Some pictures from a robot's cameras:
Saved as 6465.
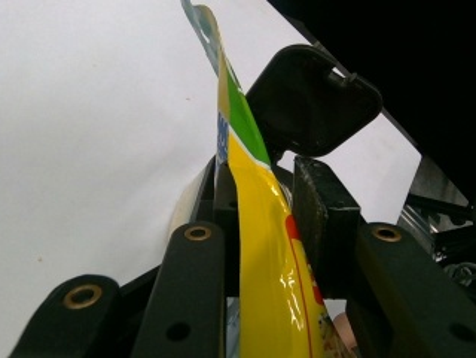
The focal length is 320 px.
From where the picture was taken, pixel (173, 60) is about 32.8 centimetres away.
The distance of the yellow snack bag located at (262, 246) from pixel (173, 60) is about 29.2 centimetres.
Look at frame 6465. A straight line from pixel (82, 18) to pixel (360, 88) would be 26.4 centimetres long.
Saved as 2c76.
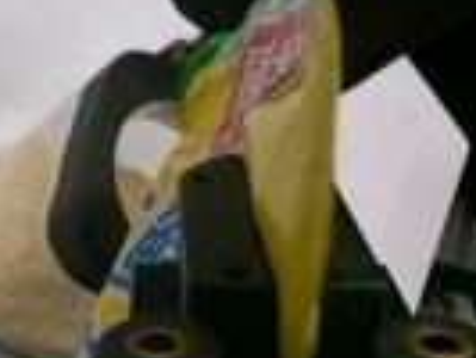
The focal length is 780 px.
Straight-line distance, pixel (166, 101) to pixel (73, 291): 6.2 centimetres.
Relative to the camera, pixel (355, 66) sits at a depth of 24.6 centimetres.
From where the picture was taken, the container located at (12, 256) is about 22.9 centimetres away.
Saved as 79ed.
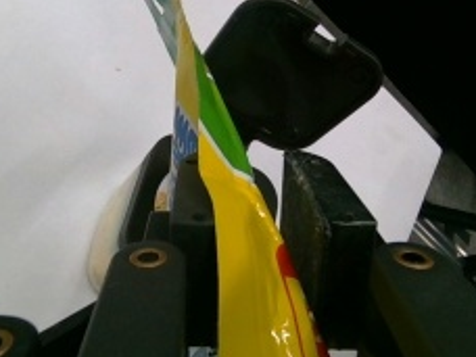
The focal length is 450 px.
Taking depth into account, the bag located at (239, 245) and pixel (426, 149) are 42.6 centimetres apart.
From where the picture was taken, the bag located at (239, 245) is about 8.3 centimetres away.
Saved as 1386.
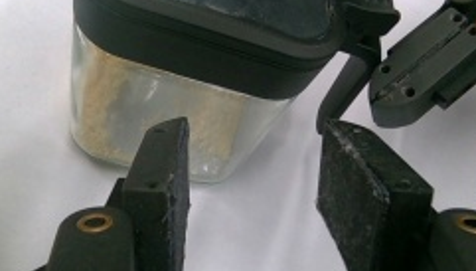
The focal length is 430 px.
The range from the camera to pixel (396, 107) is 14.3 centimetres.
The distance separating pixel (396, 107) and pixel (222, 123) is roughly 5.7 centimetres.
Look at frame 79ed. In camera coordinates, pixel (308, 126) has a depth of 22.6 centimetres.
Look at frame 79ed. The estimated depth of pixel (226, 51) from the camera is 19.8 centimetres.
